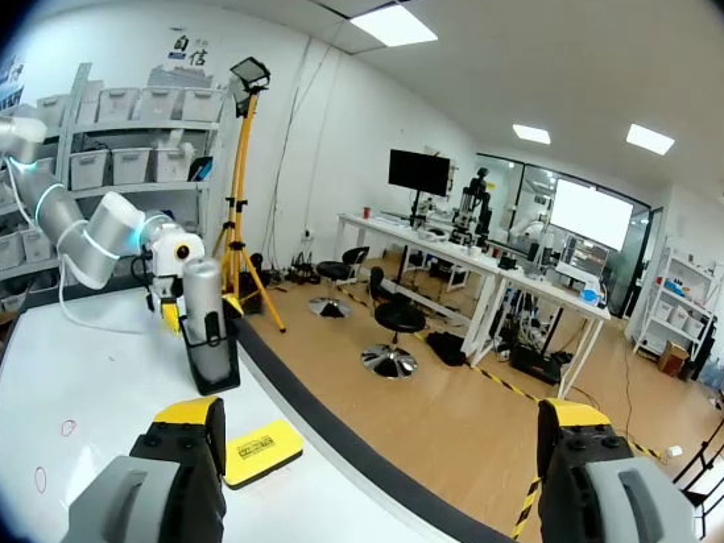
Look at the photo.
Between the spot at (277, 319) and the spot at (517, 95), which is further from where the shot was taken? -> the spot at (517, 95)
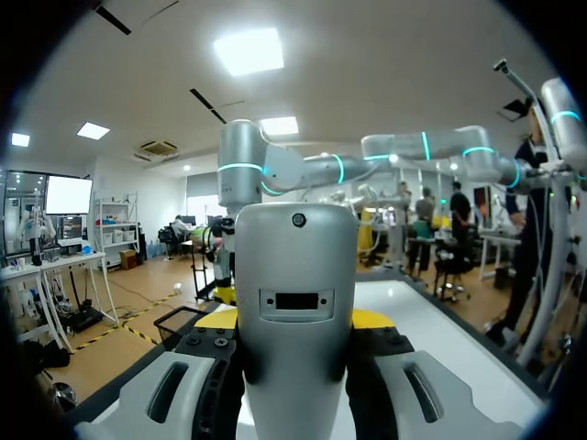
Between the spot at (202, 101) and the spot at (327, 71), which is further from where the shot was taken? -> the spot at (202, 101)
